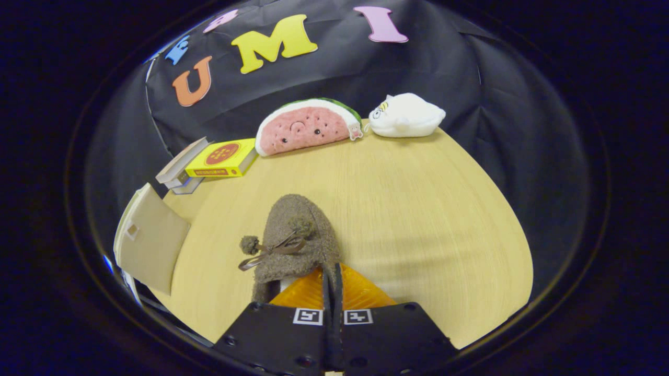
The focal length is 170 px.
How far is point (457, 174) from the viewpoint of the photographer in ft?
0.818

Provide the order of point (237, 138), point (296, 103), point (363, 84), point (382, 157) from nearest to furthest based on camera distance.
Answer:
point (382, 157)
point (296, 103)
point (363, 84)
point (237, 138)

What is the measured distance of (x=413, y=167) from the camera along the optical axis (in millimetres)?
294

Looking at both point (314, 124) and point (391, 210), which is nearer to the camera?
point (391, 210)

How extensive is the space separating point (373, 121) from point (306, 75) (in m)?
0.415

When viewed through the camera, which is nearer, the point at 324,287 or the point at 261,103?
the point at 324,287

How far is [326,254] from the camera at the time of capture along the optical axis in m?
0.131

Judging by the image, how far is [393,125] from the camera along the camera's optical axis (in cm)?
36.3

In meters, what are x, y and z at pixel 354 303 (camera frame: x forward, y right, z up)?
(0.078, 0.009, -0.078)

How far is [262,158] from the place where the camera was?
495mm

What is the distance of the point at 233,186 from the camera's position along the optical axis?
410mm

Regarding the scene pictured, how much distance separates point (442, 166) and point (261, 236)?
1.175 feet

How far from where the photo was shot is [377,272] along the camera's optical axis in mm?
168

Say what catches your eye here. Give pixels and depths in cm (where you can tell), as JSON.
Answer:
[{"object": "fuzzy brown shoe", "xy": [298, 237]}, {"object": "white plush", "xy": [407, 116], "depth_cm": 33.0}, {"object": "watermelon-slice plush", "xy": [306, 128], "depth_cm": 40.1}, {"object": "storage box", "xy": [149, 243]}, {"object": "yellow book", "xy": [222, 157], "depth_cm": 45.1}]

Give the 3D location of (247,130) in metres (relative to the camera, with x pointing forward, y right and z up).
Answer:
(0.689, -0.452, 0.336)

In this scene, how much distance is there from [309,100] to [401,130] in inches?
9.95

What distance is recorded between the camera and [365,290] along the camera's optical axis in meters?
0.094

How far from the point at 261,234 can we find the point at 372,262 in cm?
19.0
